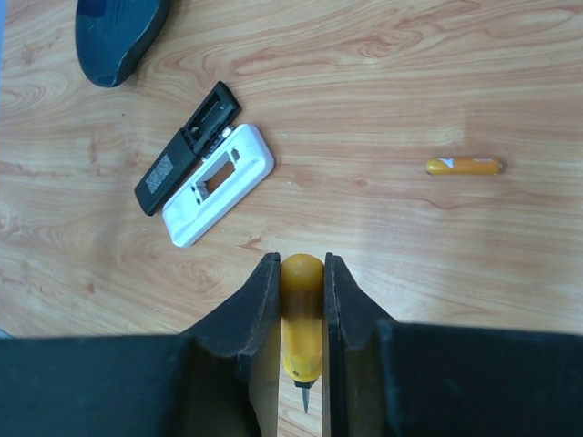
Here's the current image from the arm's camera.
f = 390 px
Q: how far away is pixel (496, 249) from the camera in this shot
Answer in meters.
A: 0.229 m
Q: What is the distance between pixel (199, 37) and pixel (257, 215), measured point to point in meters?
A: 0.193 m
Q: What is the distance between the camera and pixel (257, 215) in meters?
A: 0.335 m
Q: Pixel (199, 37) further away than pixel (59, 222)?
A: no
Q: Pixel (148, 170) and pixel (3, 137): which of them is farther from the lens?
A: pixel (3, 137)
Q: For this image, determine the depth of pixel (106, 39). Answer in meters.
A: 0.456 m
Q: How far apart, point to point, are pixel (148, 170) and pixel (106, 39) in meters?
A: 0.183 m
